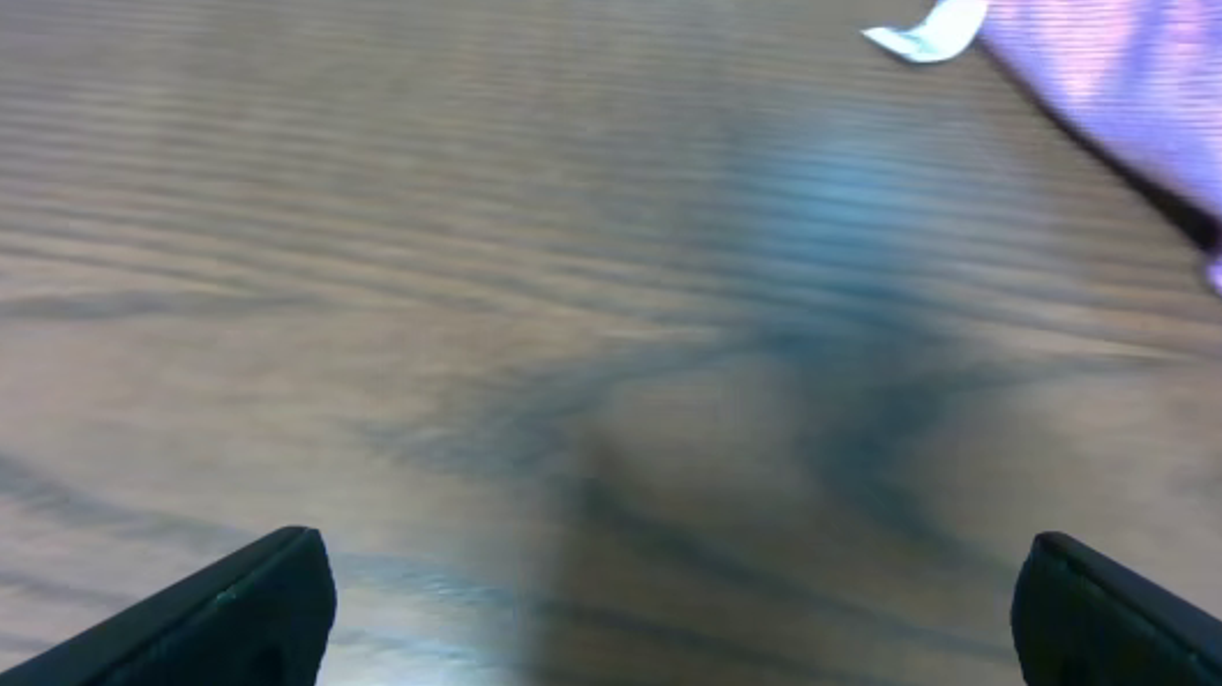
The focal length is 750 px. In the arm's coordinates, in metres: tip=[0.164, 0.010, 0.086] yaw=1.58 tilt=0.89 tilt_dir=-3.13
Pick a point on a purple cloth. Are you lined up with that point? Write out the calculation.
Purple cloth: at (1211, 63)
Where the gripper would land if lowered straight down: (658, 607)
Gap right in the image: about 0.155 m
Gap up in the image: about 0.144 m
Image right, in the arm's axes = (cos(yaw), sin(yaw)) = (cos(1.58), sin(1.58)) = (-0.009, 1.000)
Image up, in the arm's axes = (-sin(yaw), cos(yaw)) = (-1.000, -0.009)
Move = gap right * image right + gap up * image up = 0.155 * (-0.009, 1.000) + 0.144 * (-1.000, -0.009) = (-0.145, 0.154) m
Target = tip + move = (0.164, 0.010) + (-0.145, 0.154) = (0.019, 0.164) m
Length of the move = sqrt((-0.145)^2 + 0.154^2) = 0.212 m
Lined up (within 0.02 m)? 0.212 >= 0.02, so no
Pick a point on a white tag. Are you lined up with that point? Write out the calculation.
White tag: at (929, 45)
Where the gripper would land if lowered straight down: (658, 607)
Gap right in the image: about 0.089 m
Gap up in the image: about 0.176 m
Image right, in the arm's axes = (cos(yaw), sin(yaw)) = (cos(1.58), sin(1.58)) = (-0.009, 1.000)
Image up, in the arm's axes = (-sin(yaw), cos(yaw)) = (-1.000, -0.009)
Move = gap right * image right + gap up * image up = 0.089 * (-0.009, 1.000) + 0.176 * (-1.000, -0.009) = (-0.177, 0.087) m
Target = tip + move = (0.164, 0.010) + (-0.177, 0.087) = (-0.013, 0.097) m
Length of the move = sqrt((-0.177)^2 + 0.087^2) = 0.197 m
Lined up (within 0.02 m)? 0.197 >= 0.02, so no
